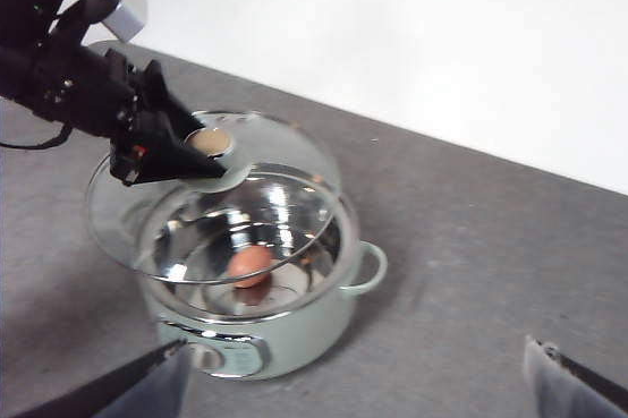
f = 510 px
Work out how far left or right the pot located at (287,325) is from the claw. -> Left by 8.0cm
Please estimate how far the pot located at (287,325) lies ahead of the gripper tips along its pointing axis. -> Approximately 33.0cm
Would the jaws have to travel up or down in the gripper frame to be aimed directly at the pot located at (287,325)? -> Down
